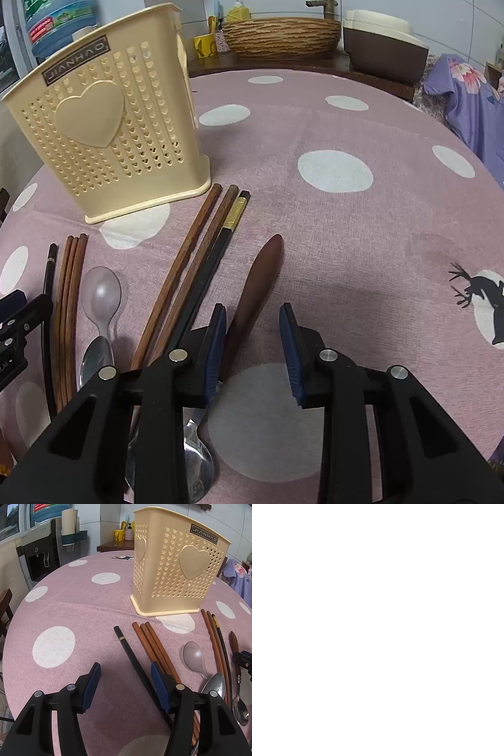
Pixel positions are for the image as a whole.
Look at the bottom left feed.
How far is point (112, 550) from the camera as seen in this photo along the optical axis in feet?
2.00

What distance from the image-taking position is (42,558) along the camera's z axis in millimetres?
512

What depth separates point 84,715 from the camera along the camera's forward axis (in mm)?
91

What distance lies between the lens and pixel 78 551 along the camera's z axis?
0.67 m

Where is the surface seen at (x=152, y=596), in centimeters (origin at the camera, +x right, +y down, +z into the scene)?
(3.7, -4.7, 15.9)

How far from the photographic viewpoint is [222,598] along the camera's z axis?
26.7 cm

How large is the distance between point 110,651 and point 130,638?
1.26 inches

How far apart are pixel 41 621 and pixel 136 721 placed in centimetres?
20.3

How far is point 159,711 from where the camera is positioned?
0.318 feet

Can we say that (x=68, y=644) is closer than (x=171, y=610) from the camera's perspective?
Yes

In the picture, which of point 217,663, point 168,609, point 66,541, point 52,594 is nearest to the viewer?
point 217,663

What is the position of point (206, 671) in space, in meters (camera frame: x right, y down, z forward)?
(0.108, 0.054, 0.125)

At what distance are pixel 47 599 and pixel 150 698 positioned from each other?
257 millimetres

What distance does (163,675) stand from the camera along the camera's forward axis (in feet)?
0.29

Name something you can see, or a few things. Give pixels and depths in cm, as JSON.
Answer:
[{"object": "cream perforated utensil holder", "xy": [176, 577], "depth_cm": 13.8}, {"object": "steel spoon", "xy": [213, 684], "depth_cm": 9.7}, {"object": "translucent spoon", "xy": [193, 656], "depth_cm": 12.6}, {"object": "black chopstick", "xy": [133, 656], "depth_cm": 13.6}]

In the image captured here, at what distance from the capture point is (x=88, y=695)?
7.4 centimetres

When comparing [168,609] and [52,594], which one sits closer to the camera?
[168,609]

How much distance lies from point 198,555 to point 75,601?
0.21 m
